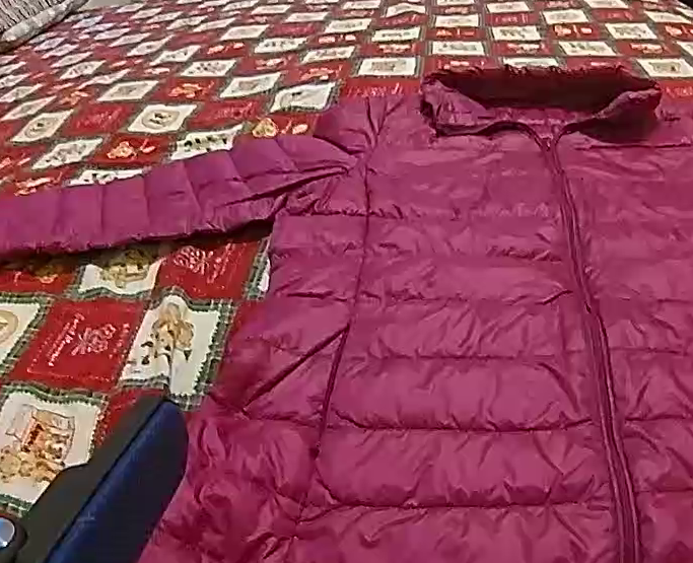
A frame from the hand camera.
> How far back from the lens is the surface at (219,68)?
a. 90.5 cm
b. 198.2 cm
a
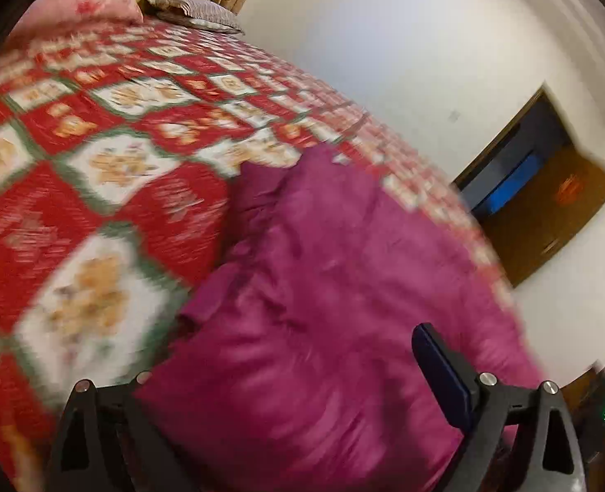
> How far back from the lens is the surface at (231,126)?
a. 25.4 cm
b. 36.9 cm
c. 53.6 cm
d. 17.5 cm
a
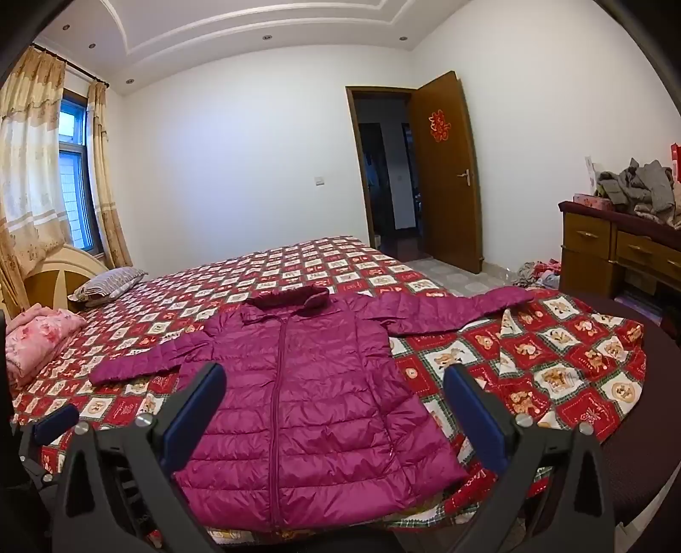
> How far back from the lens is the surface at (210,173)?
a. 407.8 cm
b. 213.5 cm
b
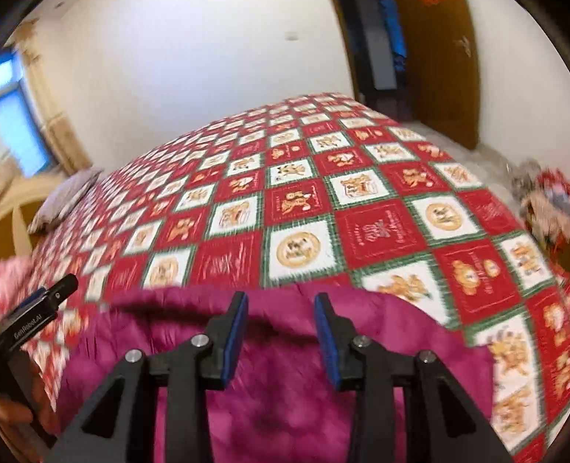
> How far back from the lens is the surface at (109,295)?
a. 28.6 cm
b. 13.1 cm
a
